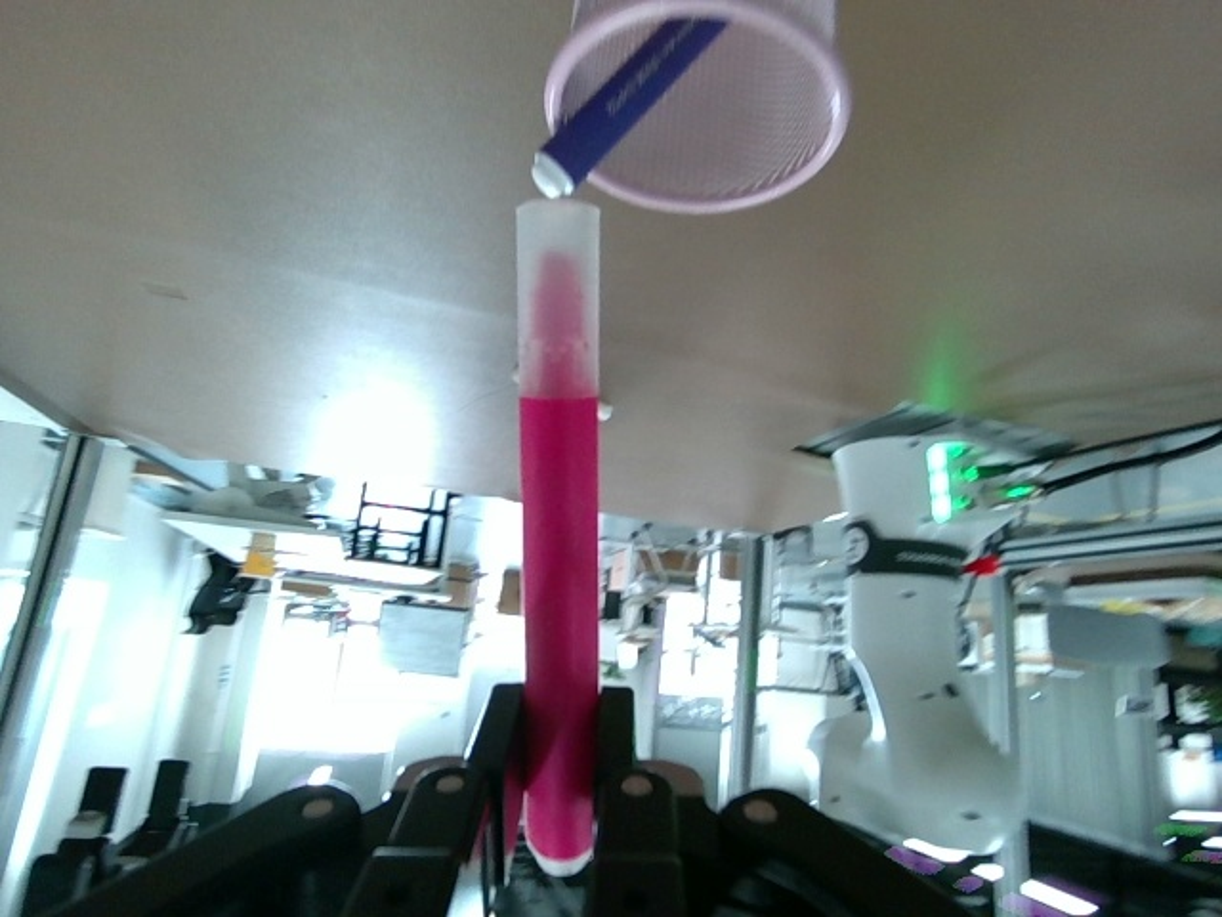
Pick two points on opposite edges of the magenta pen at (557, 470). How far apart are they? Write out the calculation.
Actual size ~ 12.7 cm
Endpoints: (550, 873), (563, 201)
Size in pixels = sqrt((563 - 550)**2 + (873 - 201)**2) = 672 px
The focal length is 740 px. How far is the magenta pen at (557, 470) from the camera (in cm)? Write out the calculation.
Distance from the camera = focal length * actual size / size in pixels = 740 * 12.7 / 672 = 14.0 cm
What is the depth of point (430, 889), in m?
0.088
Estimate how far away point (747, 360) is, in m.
0.636
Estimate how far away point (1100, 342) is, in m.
0.546
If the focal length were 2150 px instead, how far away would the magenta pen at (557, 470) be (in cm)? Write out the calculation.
Distance from the camera = focal length * actual size / size in pixels = 2150 * 12.7 / 672 = 40.6 cm
